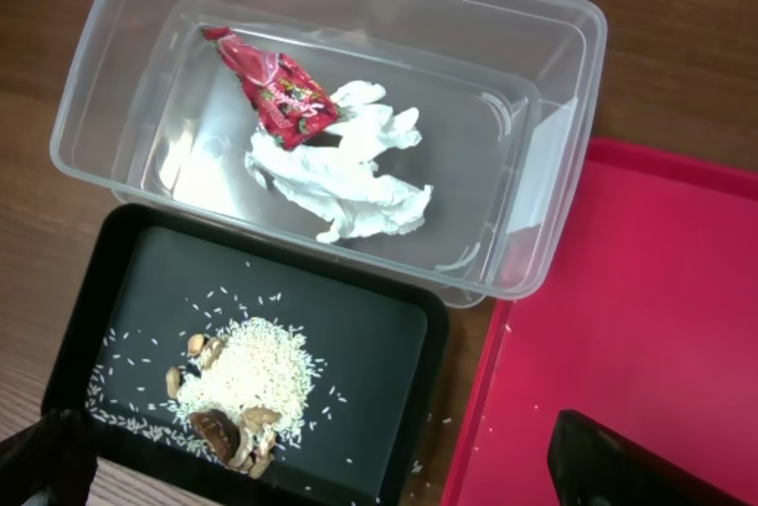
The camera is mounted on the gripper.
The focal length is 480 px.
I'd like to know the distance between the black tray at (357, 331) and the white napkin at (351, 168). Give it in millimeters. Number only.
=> 125
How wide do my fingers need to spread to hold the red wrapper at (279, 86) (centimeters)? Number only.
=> 4.6
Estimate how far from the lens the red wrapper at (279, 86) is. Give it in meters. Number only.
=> 0.375
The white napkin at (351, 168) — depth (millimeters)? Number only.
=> 344
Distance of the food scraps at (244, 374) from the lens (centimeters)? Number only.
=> 37.3
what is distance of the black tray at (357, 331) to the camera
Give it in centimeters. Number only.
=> 37.2
